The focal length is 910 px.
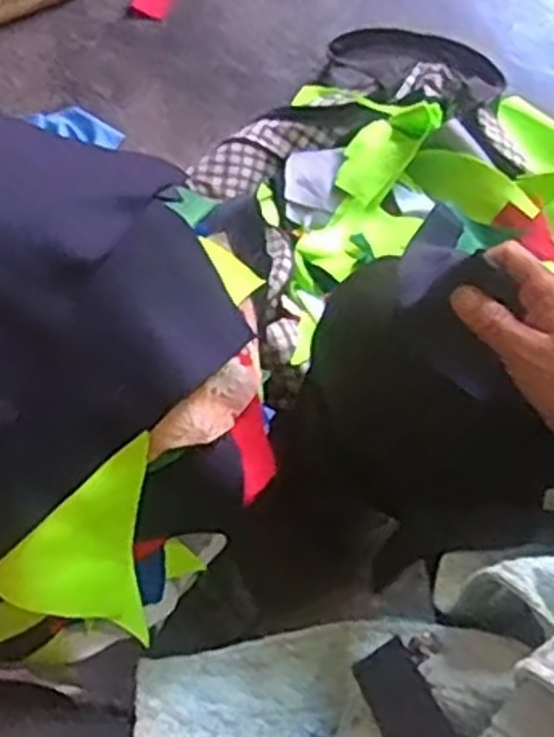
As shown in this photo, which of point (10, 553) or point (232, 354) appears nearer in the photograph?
point (10, 553)

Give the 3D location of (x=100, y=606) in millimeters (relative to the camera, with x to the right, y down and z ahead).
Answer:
(-100, 134, 517)

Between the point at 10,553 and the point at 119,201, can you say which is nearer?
the point at 10,553

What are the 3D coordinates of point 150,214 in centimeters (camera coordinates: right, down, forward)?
(-7.8, -9.5, 55.0)

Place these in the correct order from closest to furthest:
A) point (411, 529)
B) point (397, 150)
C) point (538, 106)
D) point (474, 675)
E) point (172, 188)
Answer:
point (474, 675), point (172, 188), point (411, 529), point (397, 150), point (538, 106)

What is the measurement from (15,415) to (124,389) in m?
0.062

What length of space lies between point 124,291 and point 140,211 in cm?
5.4

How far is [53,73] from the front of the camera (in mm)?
1133

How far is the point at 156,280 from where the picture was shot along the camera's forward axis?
0.542m

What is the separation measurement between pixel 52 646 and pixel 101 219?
0.248 m

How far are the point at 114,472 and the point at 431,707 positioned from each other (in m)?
0.203

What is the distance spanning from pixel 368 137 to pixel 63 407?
639 mm

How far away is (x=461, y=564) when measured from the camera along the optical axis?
20.72 inches

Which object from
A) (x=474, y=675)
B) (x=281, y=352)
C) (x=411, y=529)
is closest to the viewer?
(x=474, y=675)

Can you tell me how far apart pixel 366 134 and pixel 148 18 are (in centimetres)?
36.6

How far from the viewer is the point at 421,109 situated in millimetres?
1033

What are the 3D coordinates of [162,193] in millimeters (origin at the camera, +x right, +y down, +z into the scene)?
(-72, -111, 567)

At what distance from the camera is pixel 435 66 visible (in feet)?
3.618

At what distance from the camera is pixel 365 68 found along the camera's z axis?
1115 millimetres

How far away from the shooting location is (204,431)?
527mm

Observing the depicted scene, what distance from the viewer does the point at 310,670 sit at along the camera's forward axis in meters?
0.552

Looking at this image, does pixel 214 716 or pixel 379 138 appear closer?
pixel 214 716

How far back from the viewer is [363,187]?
3.387 ft
